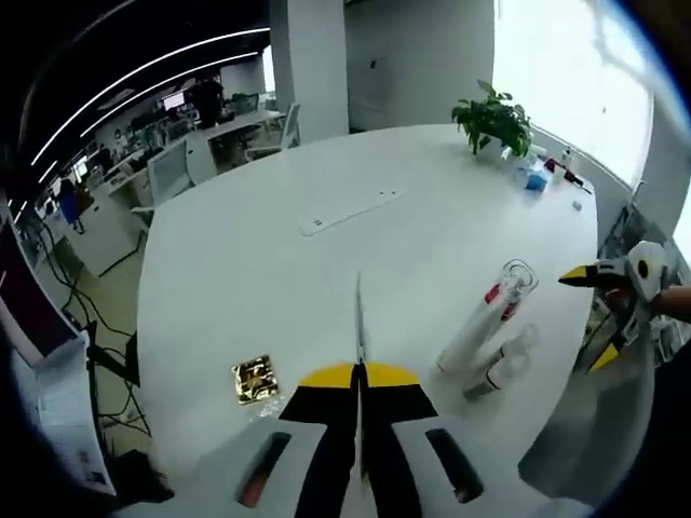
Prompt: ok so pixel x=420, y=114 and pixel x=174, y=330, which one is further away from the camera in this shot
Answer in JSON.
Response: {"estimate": "pixel x=420, y=114"}

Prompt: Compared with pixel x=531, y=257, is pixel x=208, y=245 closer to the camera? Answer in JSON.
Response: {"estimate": false}

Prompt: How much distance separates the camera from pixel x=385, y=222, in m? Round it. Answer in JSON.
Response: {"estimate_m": 0.50}

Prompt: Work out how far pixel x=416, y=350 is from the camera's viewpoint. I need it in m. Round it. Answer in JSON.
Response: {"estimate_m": 0.29}

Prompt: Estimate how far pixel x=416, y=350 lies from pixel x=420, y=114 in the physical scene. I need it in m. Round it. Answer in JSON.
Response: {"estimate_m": 3.01}

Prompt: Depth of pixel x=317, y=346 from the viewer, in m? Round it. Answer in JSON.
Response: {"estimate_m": 0.31}

